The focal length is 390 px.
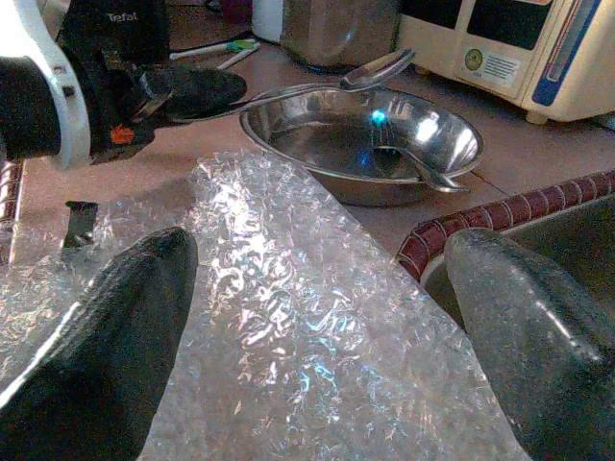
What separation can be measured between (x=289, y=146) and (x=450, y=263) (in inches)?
8.33

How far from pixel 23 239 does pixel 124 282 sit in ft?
0.524

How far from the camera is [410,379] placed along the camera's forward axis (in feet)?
0.321

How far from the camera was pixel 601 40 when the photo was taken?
28.5cm

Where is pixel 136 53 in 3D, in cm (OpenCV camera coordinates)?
(-16.7, -17.2, 38.4)

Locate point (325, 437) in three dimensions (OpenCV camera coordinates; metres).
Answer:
(0.005, 0.051, 0.091)

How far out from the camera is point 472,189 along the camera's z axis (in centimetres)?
26.5

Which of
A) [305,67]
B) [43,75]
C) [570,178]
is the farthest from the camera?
[305,67]

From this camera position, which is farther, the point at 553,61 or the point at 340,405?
the point at 553,61

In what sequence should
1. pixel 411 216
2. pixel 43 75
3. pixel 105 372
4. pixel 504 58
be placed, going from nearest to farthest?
pixel 105 372, pixel 43 75, pixel 411 216, pixel 504 58

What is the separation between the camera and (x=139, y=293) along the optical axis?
0.069m

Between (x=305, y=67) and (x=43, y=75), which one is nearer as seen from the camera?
(x=43, y=75)

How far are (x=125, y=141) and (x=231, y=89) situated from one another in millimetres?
76

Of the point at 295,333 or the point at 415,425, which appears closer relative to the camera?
the point at 415,425

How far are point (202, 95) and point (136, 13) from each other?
0.216 metres

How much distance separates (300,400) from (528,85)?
347mm

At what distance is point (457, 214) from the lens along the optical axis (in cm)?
24.2

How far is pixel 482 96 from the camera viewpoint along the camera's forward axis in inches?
16.47

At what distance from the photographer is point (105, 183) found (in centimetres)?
23.4

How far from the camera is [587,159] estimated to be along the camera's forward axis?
0.316 metres

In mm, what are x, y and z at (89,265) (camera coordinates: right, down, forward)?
(-84, 16, 151)

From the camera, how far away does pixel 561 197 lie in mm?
276

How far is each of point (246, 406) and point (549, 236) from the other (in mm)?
270
